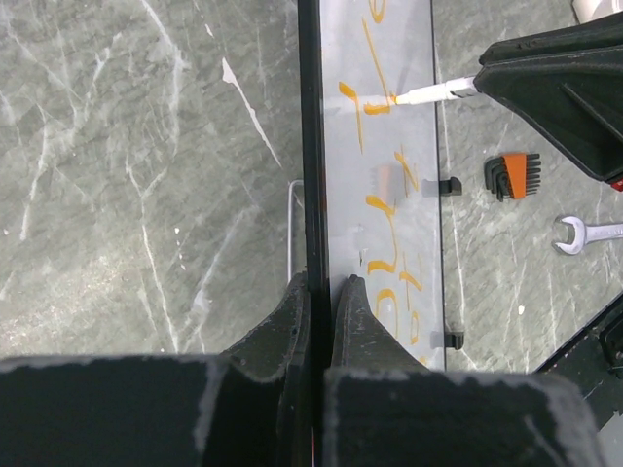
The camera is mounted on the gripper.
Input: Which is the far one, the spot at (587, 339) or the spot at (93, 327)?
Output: the spot at (587, 339)
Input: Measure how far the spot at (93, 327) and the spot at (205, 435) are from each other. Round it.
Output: roughly 33 centimetres
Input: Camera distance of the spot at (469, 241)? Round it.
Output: roughly 43 centimetres
